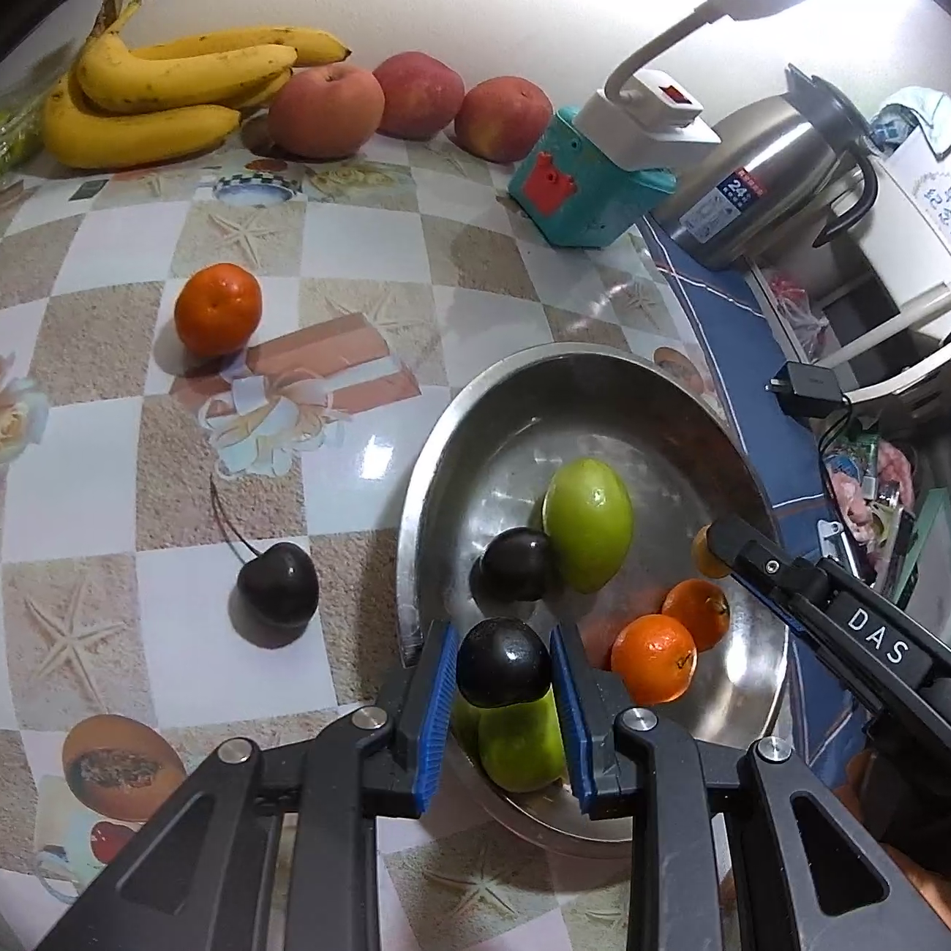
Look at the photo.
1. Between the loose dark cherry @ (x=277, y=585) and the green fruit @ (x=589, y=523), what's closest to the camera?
Looks like the loose dark cherry.
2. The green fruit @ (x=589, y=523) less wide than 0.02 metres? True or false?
false
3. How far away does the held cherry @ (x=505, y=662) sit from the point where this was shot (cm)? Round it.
Its depth is about 11 centimetres.
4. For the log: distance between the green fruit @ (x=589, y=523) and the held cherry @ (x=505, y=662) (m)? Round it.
Best guess: 0.08 metres.
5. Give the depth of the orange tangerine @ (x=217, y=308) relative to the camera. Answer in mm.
It's roughly 127 millimetres from the lens.
